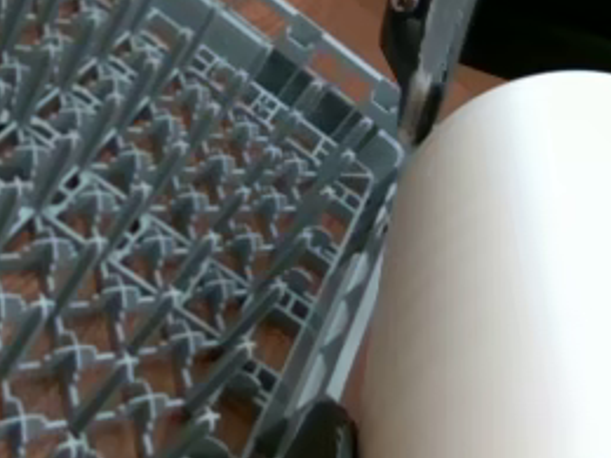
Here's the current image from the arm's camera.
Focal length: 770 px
### Tell me how far into the scene pixel x=351, y=189 sits, measured from the camera. [inches] Return JSON.
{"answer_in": 28}

### Can you tell if pixel x=238, y=374 is closer to the camera than pixel x=327, y=15? Return JSON.
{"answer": true}

### Hey, which is nearer the camera, pixel x=92, y=409 or pixel x=200, y=273? Return JSON.
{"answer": "pixel x=92, y=409"}

### Pixel x=473, y=125: more than 10 in from the lens or not? Return JSON.
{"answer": false}

